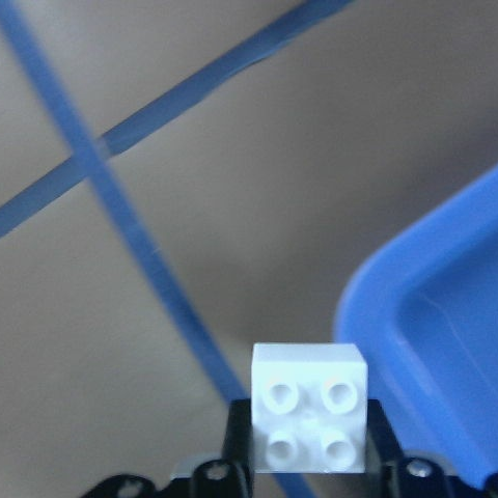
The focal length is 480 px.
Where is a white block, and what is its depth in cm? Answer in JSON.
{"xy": [307, 386], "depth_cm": 13.4}
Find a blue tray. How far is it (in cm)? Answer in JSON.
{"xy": [471, 316], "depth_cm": 19.2}
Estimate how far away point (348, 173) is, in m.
0.19
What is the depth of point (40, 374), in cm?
20.2
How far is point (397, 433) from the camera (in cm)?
16.7
